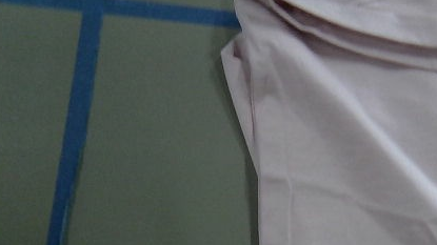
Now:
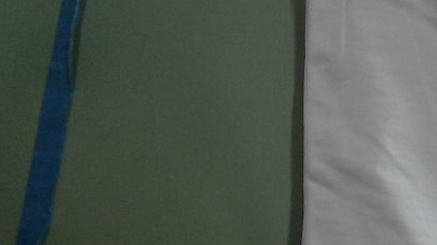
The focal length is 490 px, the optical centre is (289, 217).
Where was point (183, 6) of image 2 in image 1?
[155, 210]
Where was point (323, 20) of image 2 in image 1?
[273, 213]
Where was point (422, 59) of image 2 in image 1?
[356, 240]
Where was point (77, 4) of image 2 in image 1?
[64, 216]
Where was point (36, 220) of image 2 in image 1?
out of view
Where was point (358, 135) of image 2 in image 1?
out of view
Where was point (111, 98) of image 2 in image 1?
out of view
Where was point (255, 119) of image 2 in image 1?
out of view
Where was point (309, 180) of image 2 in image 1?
out of view
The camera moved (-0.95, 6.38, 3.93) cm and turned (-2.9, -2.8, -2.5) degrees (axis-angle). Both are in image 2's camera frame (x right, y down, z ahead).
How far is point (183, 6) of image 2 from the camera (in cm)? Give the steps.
Match in image 1: (155, 210)
Lens distortion: small
Without the rotation = (155, 210) rotated by (2.9, 2.8, 2.5) degrees = (181, 180)
Shift in y = 180 - 6 = 174 px
Pixels from centre = 180 - 217 = -37 px
Depth = (focal length · move down - pixels from centre · move ahead) / shift = (490 · 6.38 - (-37) · 3.93) / 174 = (3126.2 - (-145.41)) / 174 = 3271.61 / 174 = 18.8 cm
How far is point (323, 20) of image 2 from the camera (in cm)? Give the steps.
Match in image 1: (273, 213)
Lens distortion: small
Without the rotation = (273, 213) rotated by (2.9, 2.8, 2.5) degrees = (298, 188)
Shift in y = 188 - 20 = 168 px
Pixels from centre = 188 - 217 = -29 px
Depth = (focal length · move down - pixels from centre · move ahead) / shift = (490 · 6.38 - (-29) · 3.93) / 168 = (3126.2 - (-113.97)) / 168 = 3240.17 / 168 = 19.3 cm
